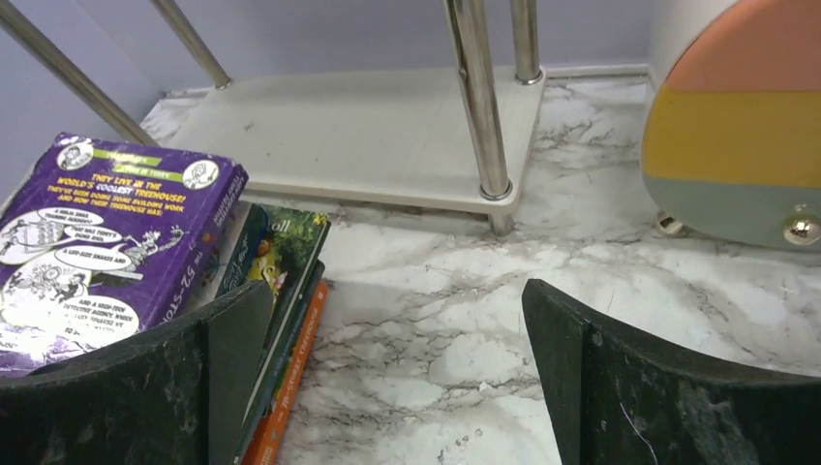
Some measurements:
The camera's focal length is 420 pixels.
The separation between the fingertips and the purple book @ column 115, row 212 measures 20.4 cm.
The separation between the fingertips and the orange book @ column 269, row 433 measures 27.0 cm.
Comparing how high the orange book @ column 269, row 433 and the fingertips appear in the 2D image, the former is lower.
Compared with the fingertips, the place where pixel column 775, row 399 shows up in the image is lower.
